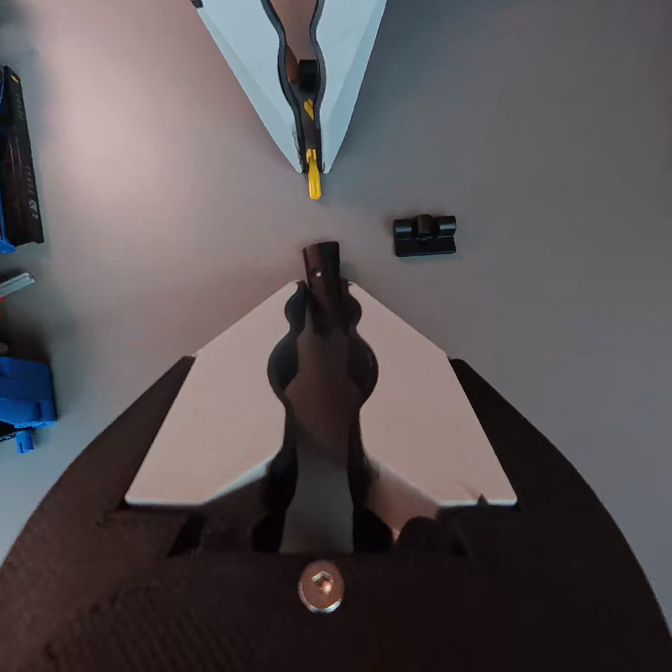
Point x=203, y=45 vs point x=657, y=213, which is nearer the lens?
A: point x=657, y=213
B: point x=203, y=45
-> A: point x=657, y=213
Estimate depth: point x=99, y=122.
A: 0.178 metres
B: 0.088 metres
C: 0.044 metres
-> A: 0.178 metres
Tell me if point x=463, y=49 is beyond 0.1 metres from the camera.
A: Yes
B: No
-> A: Yes
How long would a straight line from point x=203, y=45 to point x=99, y=122 be?
A: 0.064 metres
B: 0.045 metres
-> A: 0.064 metres
When you look at this photo, can you tell me which of the two, point x=479, y=13 or point x=289, y=118, is positioned farther away from the camera that took it?
A: point x=289, y=118
B: point x=479, y=13
-> B: point x=479, y=13
How far from point x=479, y=13 is point x=657, y=213?
A: 0.056 metres
B: 0.123 metres
-> B: 0.123 metres
